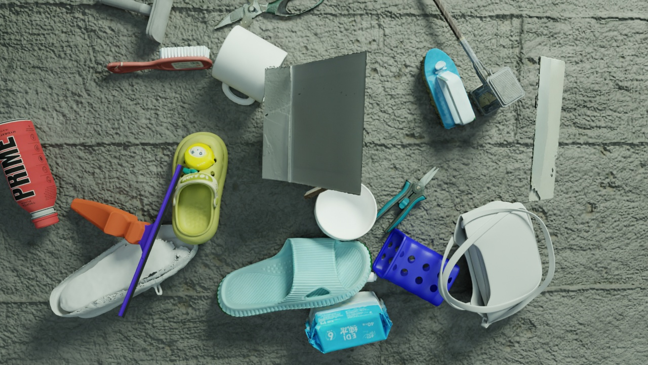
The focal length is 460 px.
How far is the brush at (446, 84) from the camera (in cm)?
78.6
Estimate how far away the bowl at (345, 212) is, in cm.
79.8
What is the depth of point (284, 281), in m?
0.751
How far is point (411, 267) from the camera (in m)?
0.767
